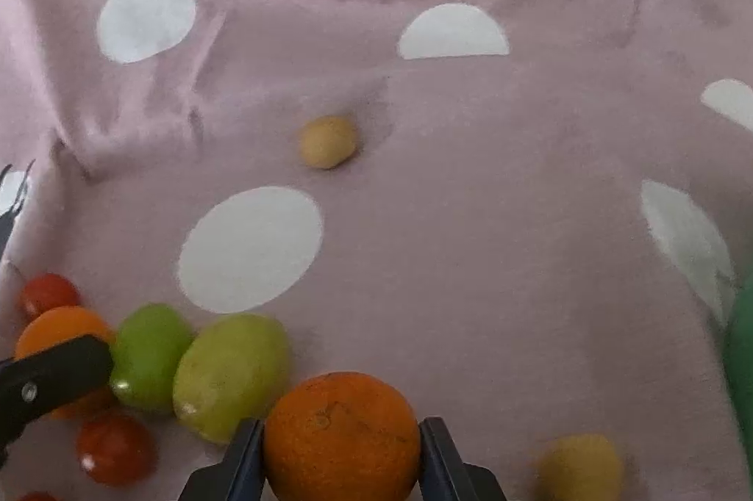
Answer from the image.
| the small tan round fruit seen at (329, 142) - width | 1.2 inches. |
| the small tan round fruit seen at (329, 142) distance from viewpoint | 7.9 inches. |
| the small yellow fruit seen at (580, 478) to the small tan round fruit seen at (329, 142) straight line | 6.8 inches. |
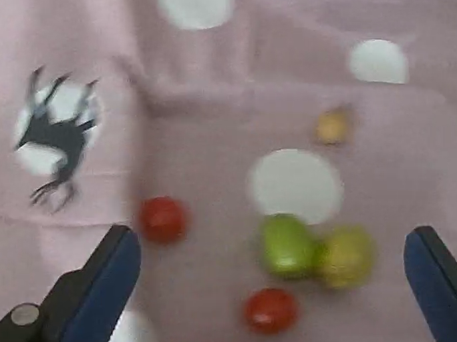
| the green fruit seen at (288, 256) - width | 1.4 inches. |
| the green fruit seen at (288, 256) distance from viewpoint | 9.0 inches. |
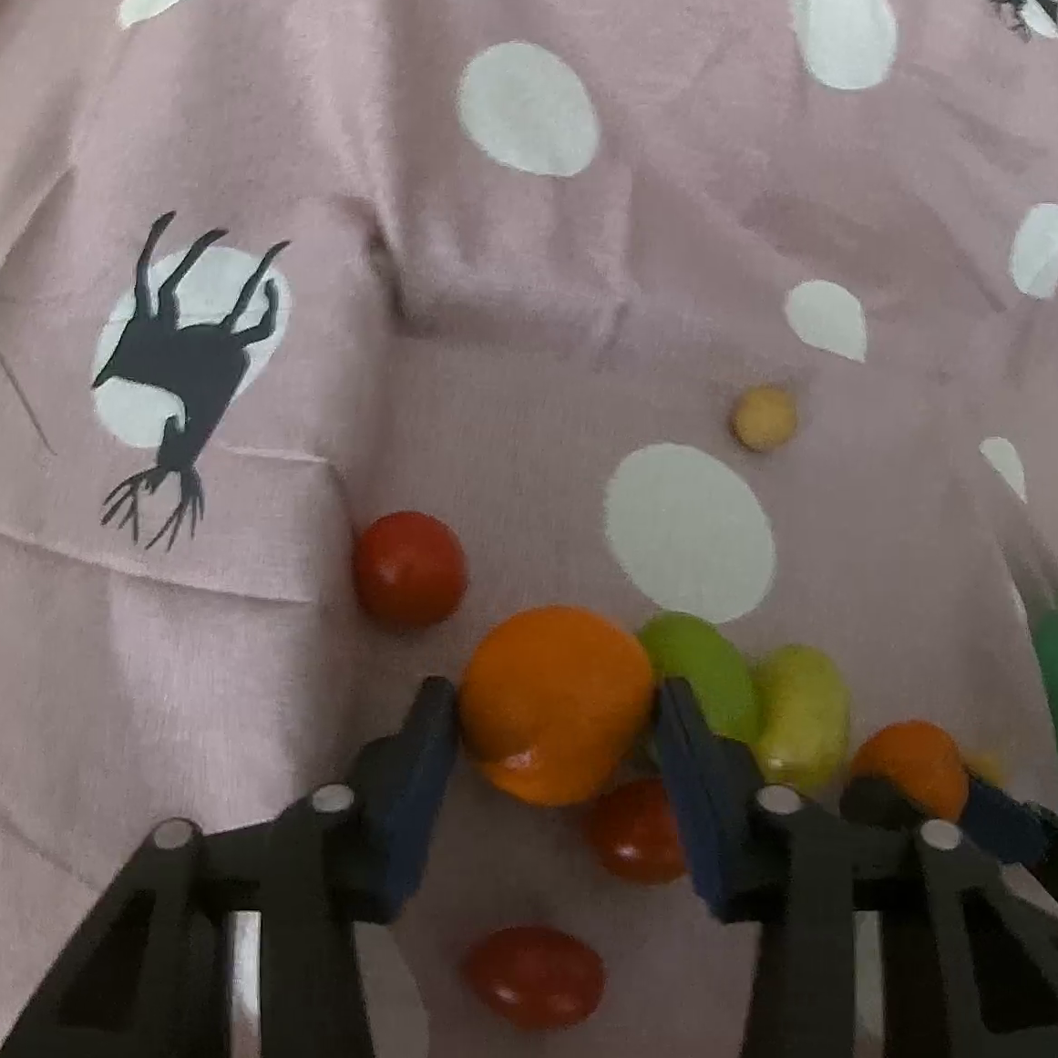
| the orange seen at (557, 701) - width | 1.4 inches. |
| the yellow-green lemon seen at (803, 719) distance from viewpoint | 5.3 inches. |
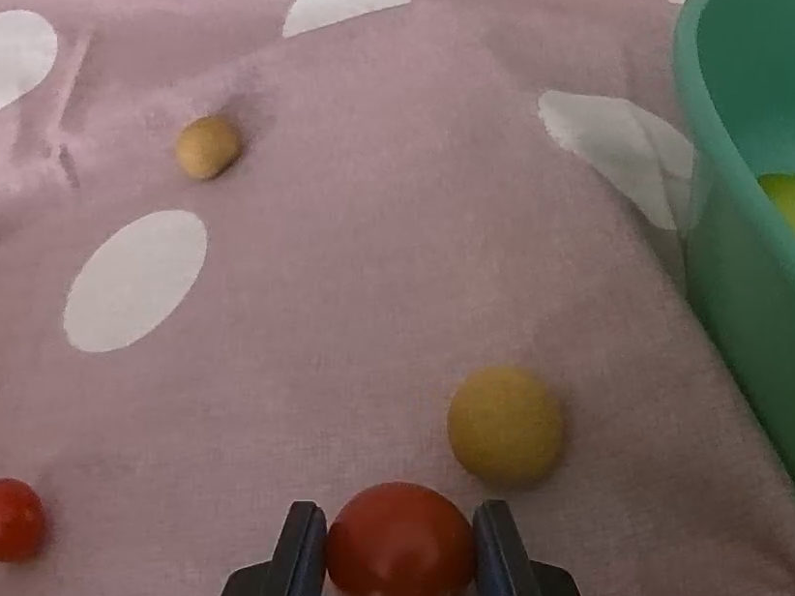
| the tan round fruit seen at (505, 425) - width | 1.1 inches. |
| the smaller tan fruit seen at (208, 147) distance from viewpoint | 9.0 inches. |
